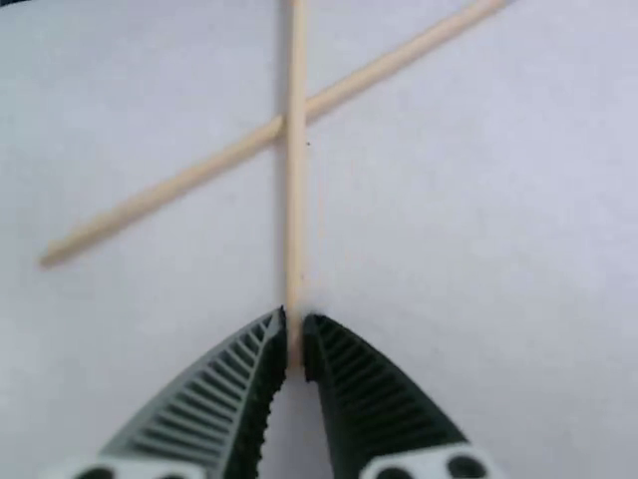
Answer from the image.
camera depth of pixel <185, 175> (centimeters)	17
further back: pixel <292, 312> or pixel <74, 56>	pixel <74, 56>
more distant: pixel <559, 230> or pixel <401, 452>	pixel <559, 230>
pixel <519, 74> distance to camera (centimeters)	16
pixel <413, 283> depth value (centimeters)	15
